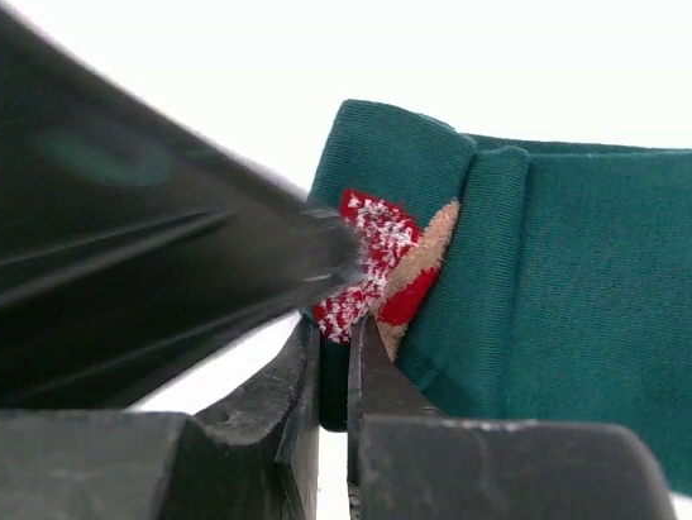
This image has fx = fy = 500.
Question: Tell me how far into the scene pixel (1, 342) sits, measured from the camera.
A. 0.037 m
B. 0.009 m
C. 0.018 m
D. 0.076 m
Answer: D

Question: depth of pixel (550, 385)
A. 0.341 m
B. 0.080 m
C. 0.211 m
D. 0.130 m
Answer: D

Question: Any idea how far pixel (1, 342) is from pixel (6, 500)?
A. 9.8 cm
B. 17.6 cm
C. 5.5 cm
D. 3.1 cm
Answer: C

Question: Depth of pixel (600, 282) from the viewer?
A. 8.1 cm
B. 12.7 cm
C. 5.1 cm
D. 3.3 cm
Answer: B

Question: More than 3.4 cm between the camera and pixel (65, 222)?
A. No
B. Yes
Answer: B

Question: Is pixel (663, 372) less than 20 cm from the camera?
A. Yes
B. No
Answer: A

